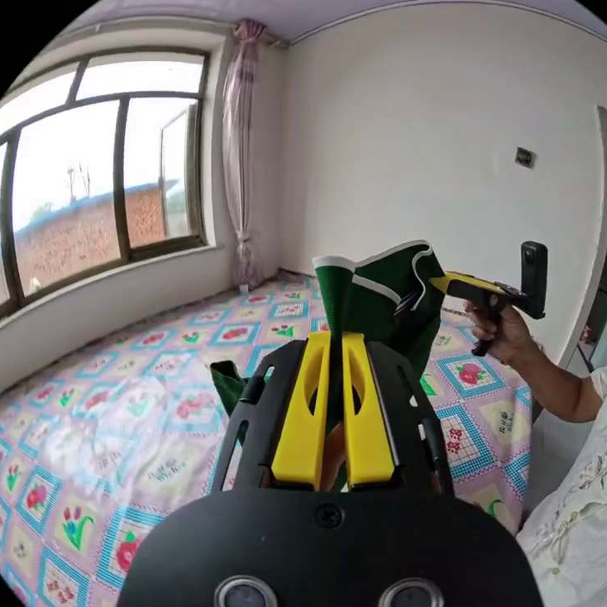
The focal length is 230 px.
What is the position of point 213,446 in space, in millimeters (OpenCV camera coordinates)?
(-279, 401, 573)

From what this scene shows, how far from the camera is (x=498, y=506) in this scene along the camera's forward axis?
0.315 metres

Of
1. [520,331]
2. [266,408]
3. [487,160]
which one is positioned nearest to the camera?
[266,408]

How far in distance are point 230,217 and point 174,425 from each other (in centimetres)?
164.1

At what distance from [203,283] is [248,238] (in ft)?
1.649

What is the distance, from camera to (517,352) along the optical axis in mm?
229

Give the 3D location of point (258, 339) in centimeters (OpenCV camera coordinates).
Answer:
(-22.6, 17.3, 113.4)

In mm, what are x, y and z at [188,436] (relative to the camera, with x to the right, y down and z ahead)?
(-376, 392, 603)

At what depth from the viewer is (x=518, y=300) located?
20.7cm

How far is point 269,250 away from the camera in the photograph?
2.100 metres

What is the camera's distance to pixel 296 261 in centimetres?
214.8

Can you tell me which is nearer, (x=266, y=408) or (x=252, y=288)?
(x=266, y=408)

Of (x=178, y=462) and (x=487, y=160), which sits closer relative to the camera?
(x=178, y=462)

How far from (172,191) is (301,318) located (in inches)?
62.23

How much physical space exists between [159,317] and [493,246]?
2.161 m

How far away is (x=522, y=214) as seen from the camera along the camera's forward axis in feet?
2.937

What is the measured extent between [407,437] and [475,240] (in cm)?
154.0

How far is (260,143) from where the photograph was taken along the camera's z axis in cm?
175.4

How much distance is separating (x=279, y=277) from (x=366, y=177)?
1.127 m

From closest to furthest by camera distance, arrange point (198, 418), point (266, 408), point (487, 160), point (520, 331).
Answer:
point (266, 408) < point (520, 331) < point (198, 418) < point (487, 160)

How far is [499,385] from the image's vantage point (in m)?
0.727

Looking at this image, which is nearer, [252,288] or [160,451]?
[160,451]

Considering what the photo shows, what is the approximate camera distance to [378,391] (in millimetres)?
82
